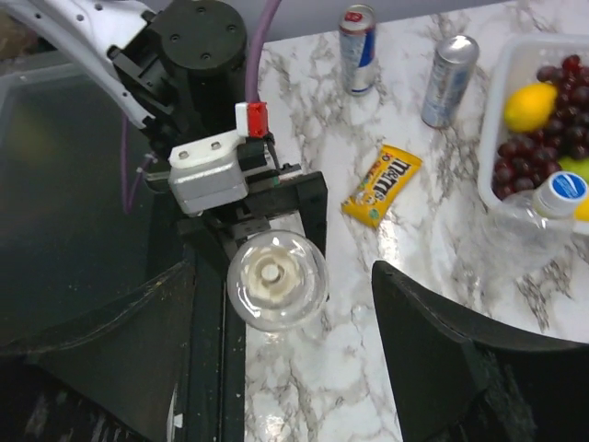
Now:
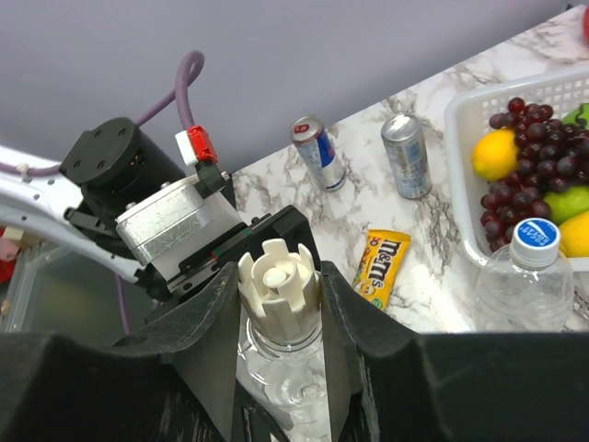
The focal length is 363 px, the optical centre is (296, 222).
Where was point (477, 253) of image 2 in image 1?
[489, 193]
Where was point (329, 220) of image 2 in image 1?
[345, 124]
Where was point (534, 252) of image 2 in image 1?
[559, 202]
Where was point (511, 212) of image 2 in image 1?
[527, 165]
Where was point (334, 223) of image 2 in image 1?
[350, 128]
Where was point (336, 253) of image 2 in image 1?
[344, 158]
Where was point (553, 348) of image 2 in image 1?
on the gripper
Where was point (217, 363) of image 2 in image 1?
on the gripper
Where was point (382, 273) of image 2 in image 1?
[386, 188]
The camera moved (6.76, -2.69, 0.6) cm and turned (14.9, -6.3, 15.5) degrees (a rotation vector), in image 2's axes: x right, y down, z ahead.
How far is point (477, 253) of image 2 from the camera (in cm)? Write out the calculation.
Same point in image 1: (489, 193)
Lens distortion: small
Without the rotation = (489, 193) rotated by (-14.9, 6.3, -15.5) degrees = (539, 228)
Parallax in x = 539 - 477 = 62 px
Pixels from centre = 539 - 296 = 243 px
Depth = (focal length * move right - pixels from centre * move ahead) / parallax = (363 * 6.76 - 243 * 0.6) / 62 = (2453.88 - 145.8) / 62 = 2308.08 / 62 = 37.2 cm
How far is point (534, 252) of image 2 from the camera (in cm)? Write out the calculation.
Same point in image 1: (559, 202)
Lens distortion: small
Without the rotation = (559, 202) rotated by (-14.9, 6.3, -15.5) degrees = (619, 217)
Parallax in x = 619 - 534 = 85 px
Pixels from centre = 619 - 296 = 323 px
Depth = (focal length * move right - pixels from centre * move ahead) / parallax = (363 * 6.76 - 323 * 0.6) / 85 = (2453.88 - 193.8) / 85 = 2260.08 / 85 = 26.6 cm
